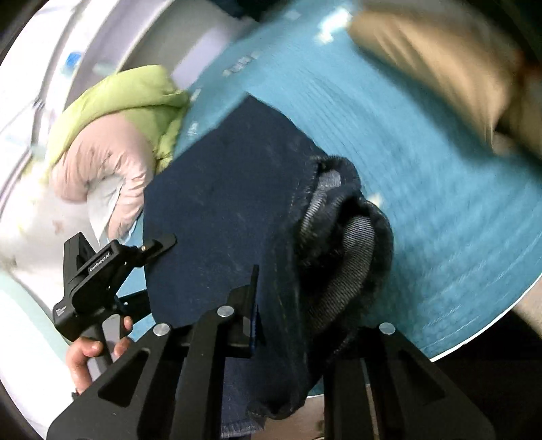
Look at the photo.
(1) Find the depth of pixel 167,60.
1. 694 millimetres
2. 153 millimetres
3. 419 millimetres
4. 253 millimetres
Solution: 1.
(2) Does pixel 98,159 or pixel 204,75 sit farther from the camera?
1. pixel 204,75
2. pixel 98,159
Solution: 1.
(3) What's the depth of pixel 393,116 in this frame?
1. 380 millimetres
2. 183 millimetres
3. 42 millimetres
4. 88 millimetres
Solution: 2.
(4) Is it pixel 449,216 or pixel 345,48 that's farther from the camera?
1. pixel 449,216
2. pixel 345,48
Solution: 2.
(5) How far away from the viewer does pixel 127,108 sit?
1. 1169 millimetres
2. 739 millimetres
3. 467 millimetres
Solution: 3.
